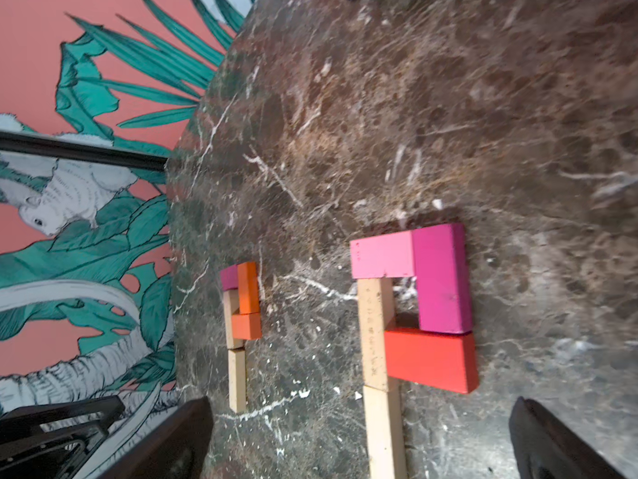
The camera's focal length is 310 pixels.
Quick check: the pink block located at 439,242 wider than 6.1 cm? no
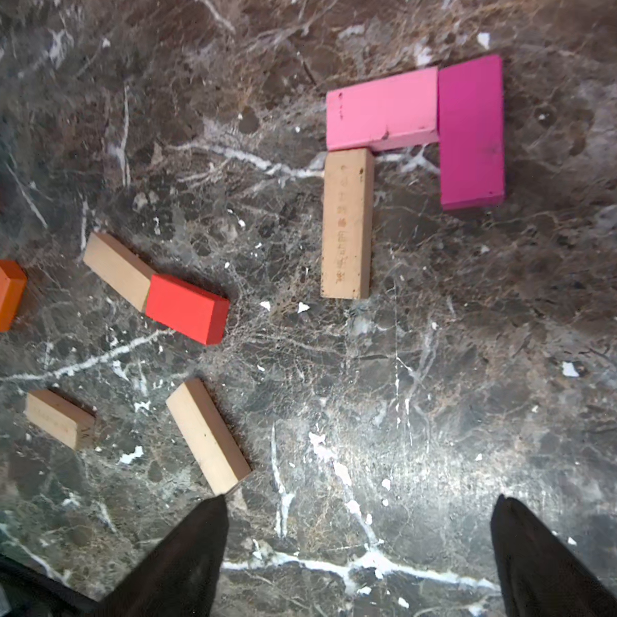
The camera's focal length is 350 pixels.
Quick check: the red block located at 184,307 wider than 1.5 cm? yes
